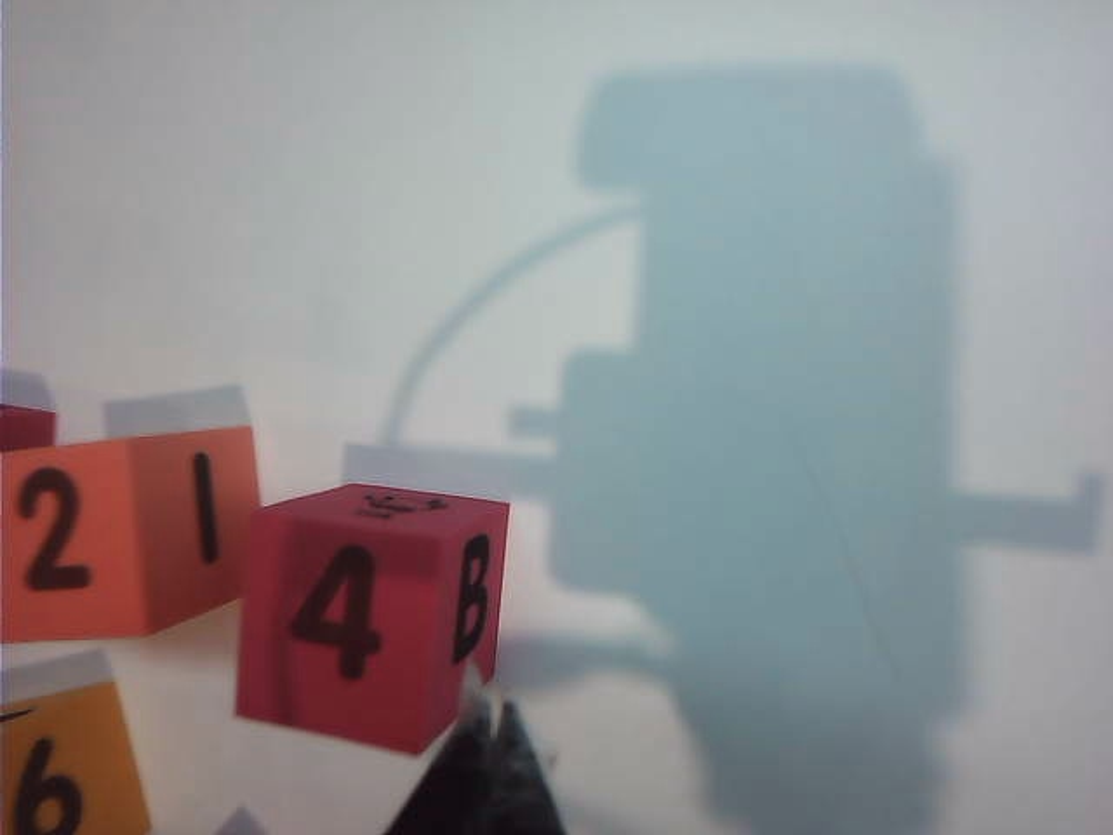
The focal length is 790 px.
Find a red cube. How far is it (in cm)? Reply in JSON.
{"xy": [371, 613], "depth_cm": 18.1}
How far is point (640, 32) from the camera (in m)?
0.215
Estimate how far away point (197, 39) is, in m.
0.246
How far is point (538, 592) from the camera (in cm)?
22.5
